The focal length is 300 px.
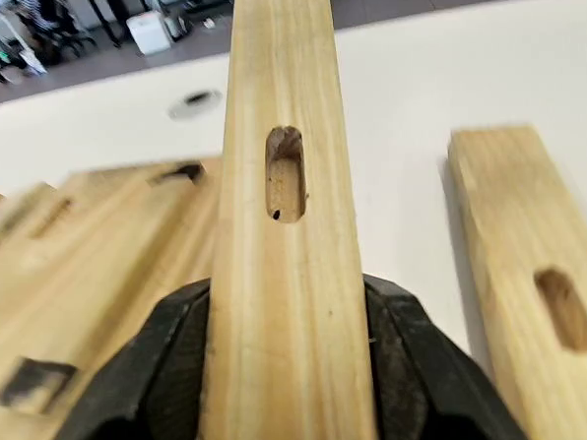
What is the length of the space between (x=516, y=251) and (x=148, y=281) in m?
0.159

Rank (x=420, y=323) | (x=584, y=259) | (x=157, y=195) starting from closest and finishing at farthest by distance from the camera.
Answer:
(x=420, y=323) → (x=584, y=259) → (x=157, y=195)

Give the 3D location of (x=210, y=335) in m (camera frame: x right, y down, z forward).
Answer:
(-0.021, 0.029, 0.073)

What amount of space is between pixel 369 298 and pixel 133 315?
0.107 metres

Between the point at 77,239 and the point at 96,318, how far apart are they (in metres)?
0.064

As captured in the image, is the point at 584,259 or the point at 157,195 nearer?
the point at 584,259

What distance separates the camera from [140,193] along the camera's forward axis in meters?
0.182

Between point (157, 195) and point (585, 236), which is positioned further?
point (157, 195)

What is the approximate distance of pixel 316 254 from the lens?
0.081m

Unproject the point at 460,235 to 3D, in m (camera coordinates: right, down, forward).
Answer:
(0.085, 0.008, 0.151)

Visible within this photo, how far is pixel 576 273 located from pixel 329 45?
12.5 centimetres

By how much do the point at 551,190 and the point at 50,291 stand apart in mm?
234

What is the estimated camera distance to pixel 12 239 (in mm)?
183

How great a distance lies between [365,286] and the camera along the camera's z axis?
0.080 meters

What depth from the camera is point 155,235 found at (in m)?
0.151

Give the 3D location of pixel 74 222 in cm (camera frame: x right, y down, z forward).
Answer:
(-12.8, 0.2, 17.8)

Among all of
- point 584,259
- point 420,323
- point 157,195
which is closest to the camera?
point 420,323

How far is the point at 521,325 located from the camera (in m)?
0.097

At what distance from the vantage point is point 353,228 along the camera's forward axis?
8.6 cm

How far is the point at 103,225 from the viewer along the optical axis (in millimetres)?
169

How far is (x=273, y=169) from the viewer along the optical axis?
0.349 ft

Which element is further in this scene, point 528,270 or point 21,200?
point 21,200
